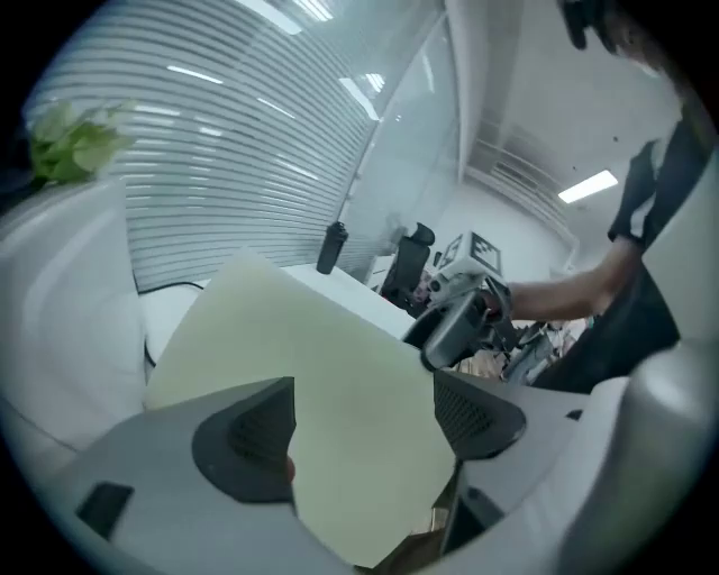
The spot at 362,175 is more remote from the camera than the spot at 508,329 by 50cm.
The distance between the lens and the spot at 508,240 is 259cm.
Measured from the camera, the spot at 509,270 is 269cm away.
